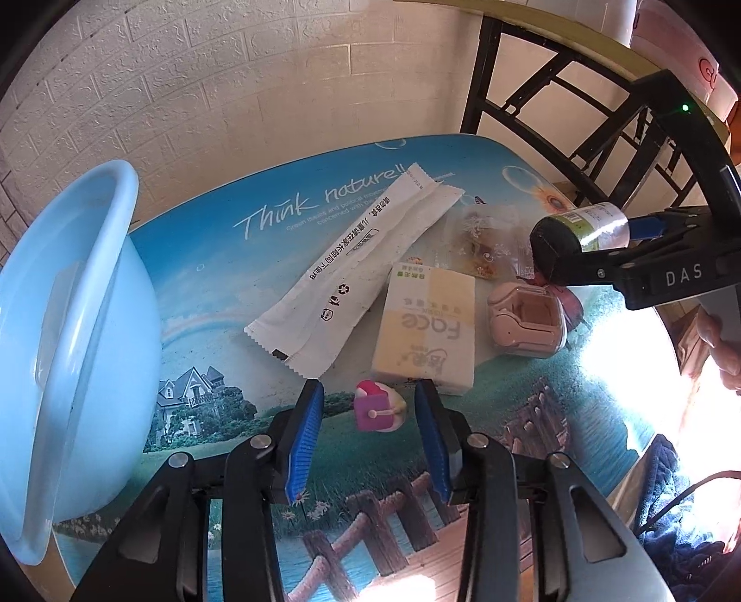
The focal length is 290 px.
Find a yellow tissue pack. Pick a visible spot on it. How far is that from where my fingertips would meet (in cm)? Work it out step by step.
Where the fingertips would meet: pixel (369, 388), depth ≈ 13.1 cm
Yellow tissue pack: pixel (425, 337), depth ≈ 12.9 cm
Ahead = object depth - fingertip depth = 12.9 - 13.1 = -0.2 cm
Right of the fingertips ≈ 2.6 cm
Down from the fingertips ≈ -2.4 cm
Total distance = sqrt(ahead^2 + right^2 + down^2) = sqrt((-0.2)^2 + 2.6^2 + (-2.4)^2) = 3.5 cm
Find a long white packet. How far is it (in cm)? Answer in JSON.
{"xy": [281, 331], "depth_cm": 14.5}
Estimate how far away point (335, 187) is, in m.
0.22
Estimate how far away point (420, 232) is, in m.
0.18
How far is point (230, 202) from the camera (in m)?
0.21
